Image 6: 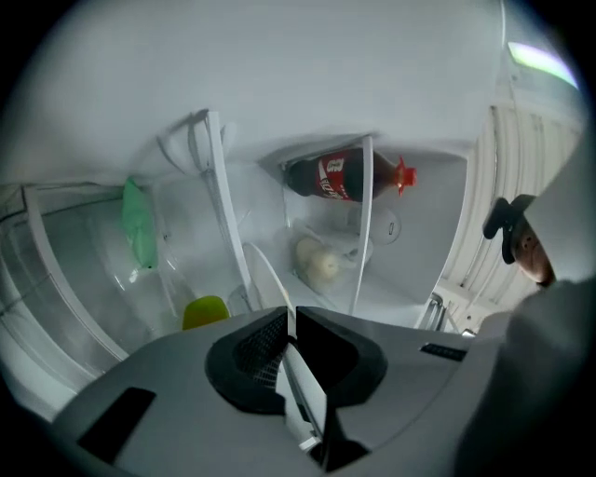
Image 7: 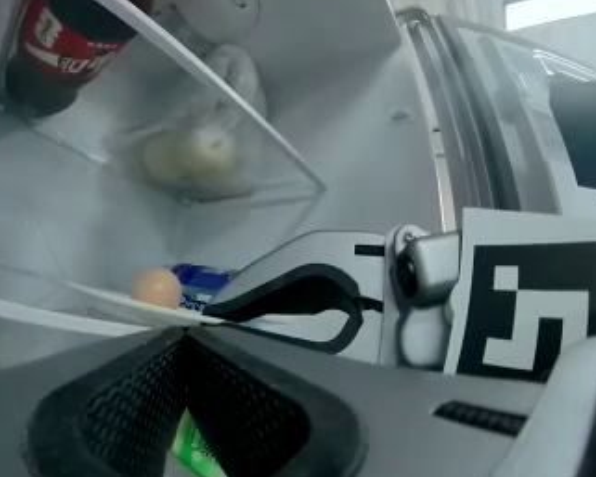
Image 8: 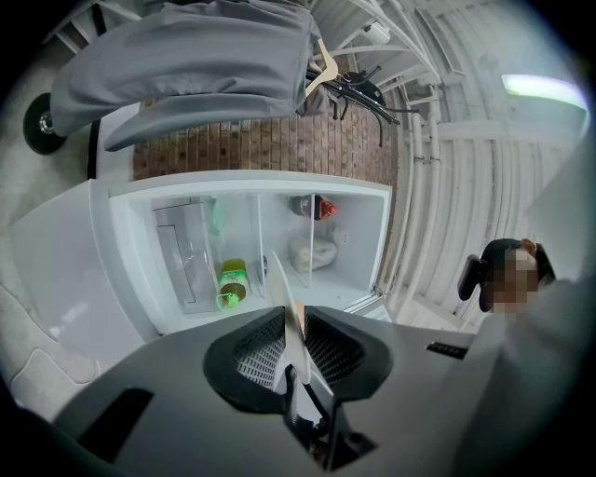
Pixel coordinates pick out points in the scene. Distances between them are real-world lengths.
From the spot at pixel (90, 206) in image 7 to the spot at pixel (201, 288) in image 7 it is 20.9 centimetres.
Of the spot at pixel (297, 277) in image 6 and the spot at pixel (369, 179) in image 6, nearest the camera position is the spot at pixel (369, 179) in image 6.
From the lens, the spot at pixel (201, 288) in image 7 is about 35.1 centimetres away.
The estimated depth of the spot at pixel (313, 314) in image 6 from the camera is 9.4 centimetres.
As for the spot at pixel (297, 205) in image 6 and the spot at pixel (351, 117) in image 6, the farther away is the spot at pixel (297, 205) in image 6.
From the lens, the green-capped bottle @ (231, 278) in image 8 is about 47.4 centimetres away.
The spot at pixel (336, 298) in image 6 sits 40.0 centimetres from the camera.
